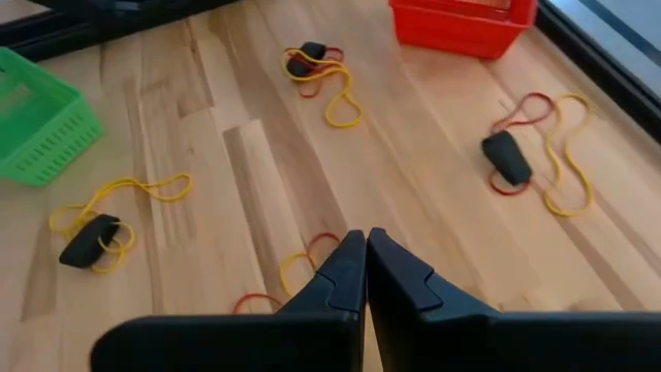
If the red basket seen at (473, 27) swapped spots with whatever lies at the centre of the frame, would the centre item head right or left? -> Right
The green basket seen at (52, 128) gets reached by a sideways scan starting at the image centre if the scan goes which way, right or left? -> Left
